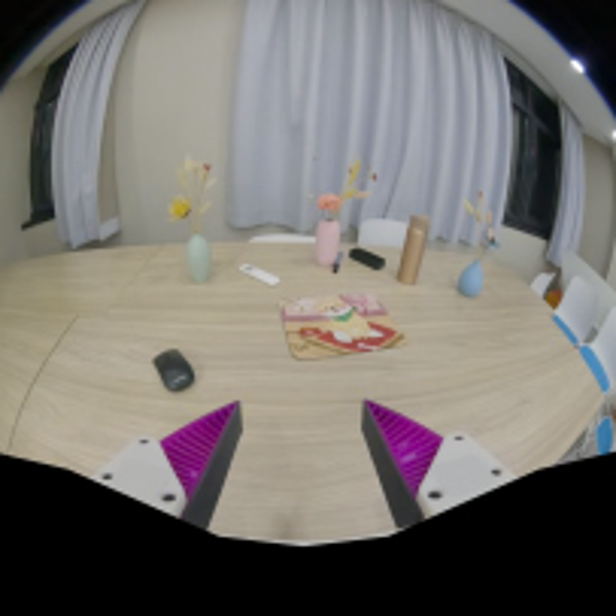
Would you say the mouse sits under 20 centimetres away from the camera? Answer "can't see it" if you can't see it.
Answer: no
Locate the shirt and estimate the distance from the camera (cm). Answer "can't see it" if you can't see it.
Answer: can't see it
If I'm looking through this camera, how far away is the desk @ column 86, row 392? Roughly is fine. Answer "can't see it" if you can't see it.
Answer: 34 centimetres
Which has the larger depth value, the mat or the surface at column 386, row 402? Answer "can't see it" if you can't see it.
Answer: the mat
